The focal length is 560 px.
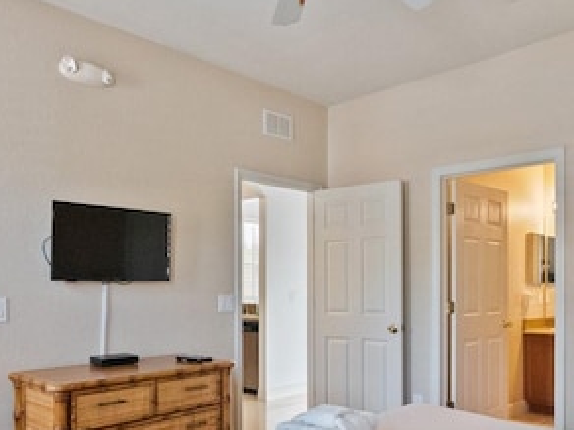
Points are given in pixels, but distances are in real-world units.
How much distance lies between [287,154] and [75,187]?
176 centimetres

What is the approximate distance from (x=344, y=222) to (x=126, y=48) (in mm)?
1965

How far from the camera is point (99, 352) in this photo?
3.27 meters

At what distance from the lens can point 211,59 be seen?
13.1 feet

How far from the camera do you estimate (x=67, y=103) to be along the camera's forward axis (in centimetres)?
333

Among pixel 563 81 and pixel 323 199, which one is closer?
pixel 563 81

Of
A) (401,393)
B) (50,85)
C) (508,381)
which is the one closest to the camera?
(50,85)

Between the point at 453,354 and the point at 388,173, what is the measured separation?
1.47 metres

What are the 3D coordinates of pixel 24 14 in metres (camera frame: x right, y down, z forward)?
(-1.37, -1.03, 3.22)

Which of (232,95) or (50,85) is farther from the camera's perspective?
(232,95)

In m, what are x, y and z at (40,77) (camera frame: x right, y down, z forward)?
(-1.31, -0.72, 3.24)

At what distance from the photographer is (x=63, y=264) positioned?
3.13 meters

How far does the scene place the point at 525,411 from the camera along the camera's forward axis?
16.4 ft

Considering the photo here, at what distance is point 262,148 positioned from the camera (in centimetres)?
436

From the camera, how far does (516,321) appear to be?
16.3ft

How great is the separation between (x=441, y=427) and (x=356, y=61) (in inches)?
105

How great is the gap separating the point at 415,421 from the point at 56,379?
65.5 inches

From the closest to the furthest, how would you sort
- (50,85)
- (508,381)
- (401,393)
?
1. (50,85)
2. (401,393)
3. (508,381)

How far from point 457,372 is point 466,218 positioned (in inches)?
45.0

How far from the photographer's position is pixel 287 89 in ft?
14.8

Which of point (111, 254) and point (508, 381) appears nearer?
point (111, 254)

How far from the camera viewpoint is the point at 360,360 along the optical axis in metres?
4.20

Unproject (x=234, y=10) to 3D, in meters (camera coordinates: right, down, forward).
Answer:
(-0.27, -1.11, 3.30)
